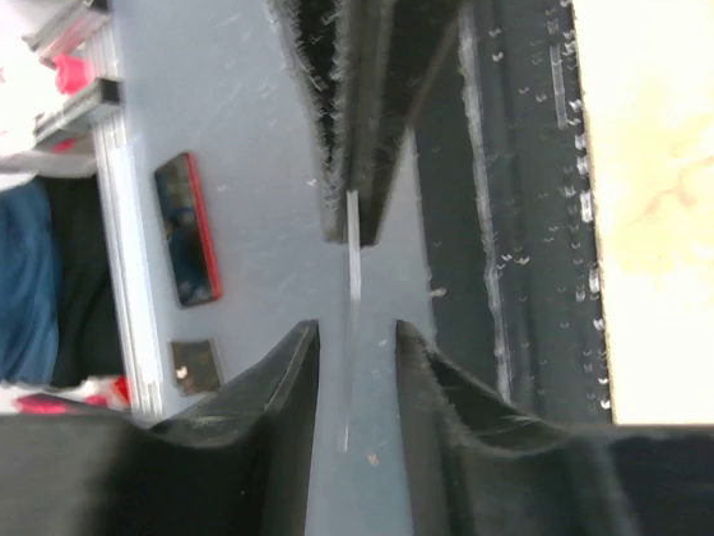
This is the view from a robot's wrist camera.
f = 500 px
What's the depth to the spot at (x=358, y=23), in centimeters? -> 8.1
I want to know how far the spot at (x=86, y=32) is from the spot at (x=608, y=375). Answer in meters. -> 0.693
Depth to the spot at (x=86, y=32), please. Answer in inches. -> 24.7
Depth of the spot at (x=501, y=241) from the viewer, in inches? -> 12.5
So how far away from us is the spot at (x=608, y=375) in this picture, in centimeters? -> 28.9
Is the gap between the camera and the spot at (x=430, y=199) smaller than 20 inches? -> yes
